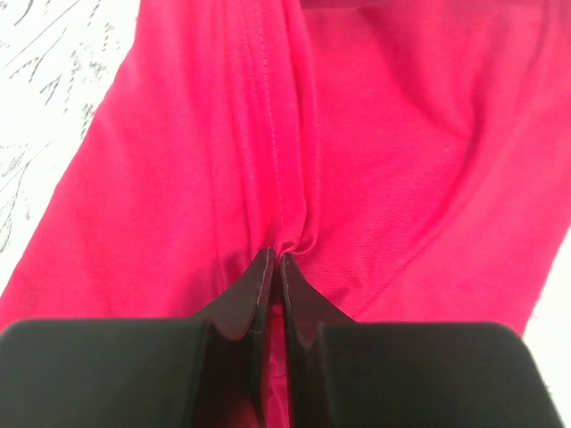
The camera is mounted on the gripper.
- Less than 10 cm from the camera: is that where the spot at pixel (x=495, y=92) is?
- No.
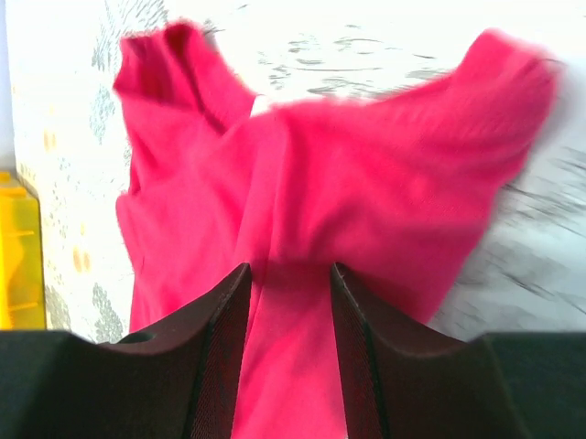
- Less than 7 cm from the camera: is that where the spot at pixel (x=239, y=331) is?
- No.
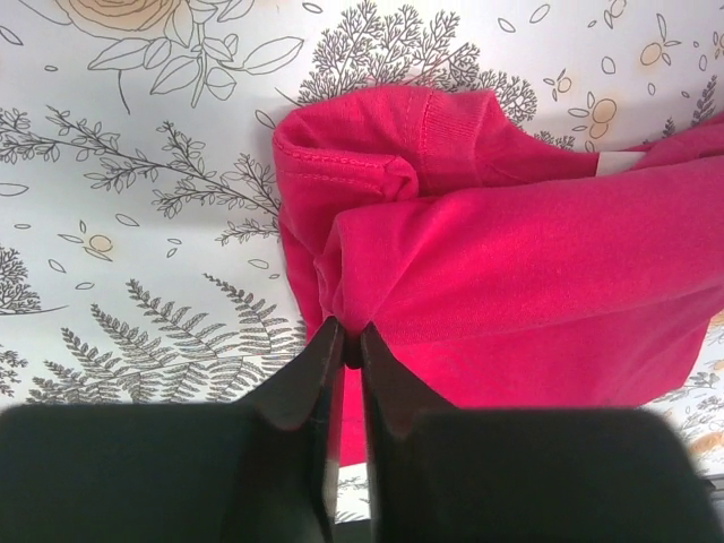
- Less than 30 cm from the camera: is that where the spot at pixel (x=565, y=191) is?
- Yes.
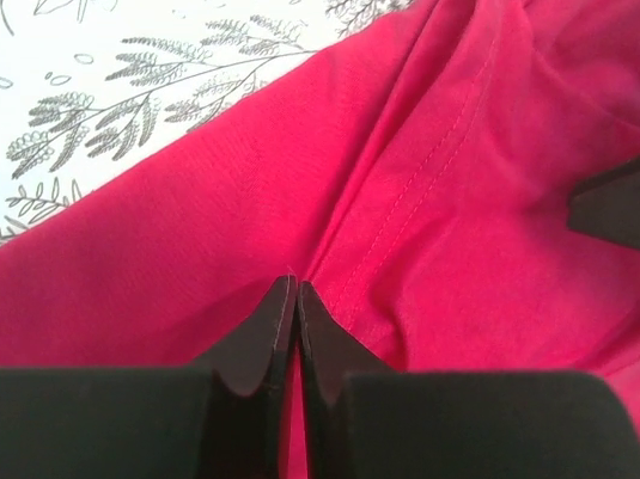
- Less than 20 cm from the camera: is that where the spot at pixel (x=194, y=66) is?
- Yes.
